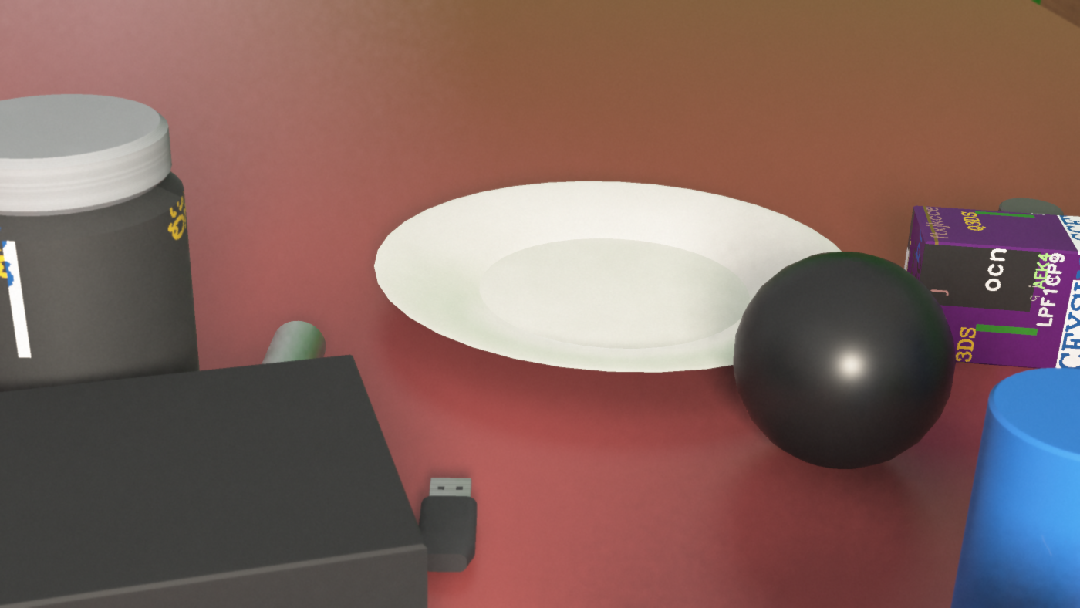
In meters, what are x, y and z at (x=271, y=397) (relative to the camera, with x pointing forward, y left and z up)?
(0.347, 0.067, -0.023)

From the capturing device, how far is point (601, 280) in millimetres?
548

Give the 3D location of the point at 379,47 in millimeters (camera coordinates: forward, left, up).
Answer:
(886, 102, 163)

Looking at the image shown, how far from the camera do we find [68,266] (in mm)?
351

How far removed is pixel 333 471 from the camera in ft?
1.038

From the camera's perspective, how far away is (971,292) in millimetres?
487

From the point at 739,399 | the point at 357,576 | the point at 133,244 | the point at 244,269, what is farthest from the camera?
the point at 244,269

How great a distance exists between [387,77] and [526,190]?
24.5cm

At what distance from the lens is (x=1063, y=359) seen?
493 mm

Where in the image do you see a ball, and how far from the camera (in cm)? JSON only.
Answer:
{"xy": [844, 359], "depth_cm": 39.2}

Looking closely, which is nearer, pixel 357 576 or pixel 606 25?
pixel 357 576

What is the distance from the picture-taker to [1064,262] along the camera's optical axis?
0.478 m

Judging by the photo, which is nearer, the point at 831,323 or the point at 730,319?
the point at 831,323

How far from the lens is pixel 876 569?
1.254ft

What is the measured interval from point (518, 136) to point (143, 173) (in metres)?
0.380

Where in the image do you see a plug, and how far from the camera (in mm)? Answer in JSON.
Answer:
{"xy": [449, 525], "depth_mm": 383}

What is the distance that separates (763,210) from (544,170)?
129 millimetres

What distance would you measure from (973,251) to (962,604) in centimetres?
20.3

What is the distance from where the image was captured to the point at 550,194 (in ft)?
1.994
